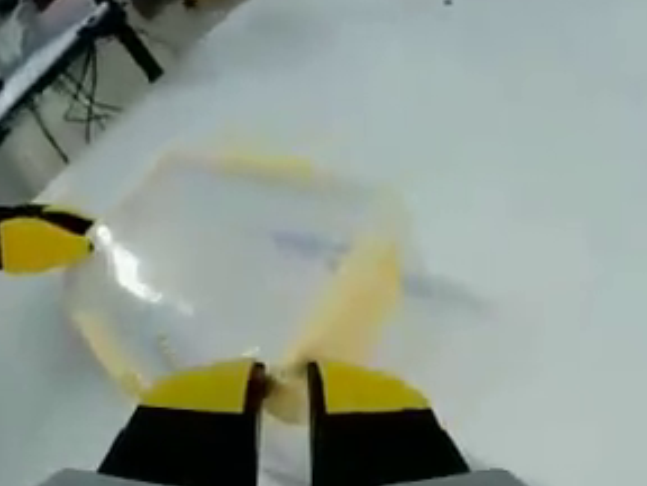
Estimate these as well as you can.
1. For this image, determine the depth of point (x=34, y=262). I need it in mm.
approx. 215 mm
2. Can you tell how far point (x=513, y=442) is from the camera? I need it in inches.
approx. 6.1 in
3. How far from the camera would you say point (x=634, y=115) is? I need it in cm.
approx. 21.0 cm
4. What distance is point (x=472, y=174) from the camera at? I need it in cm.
approx. 25.0 cm
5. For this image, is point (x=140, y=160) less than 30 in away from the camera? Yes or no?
yes
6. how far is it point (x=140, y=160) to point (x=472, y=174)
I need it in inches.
approx. 15.2 in
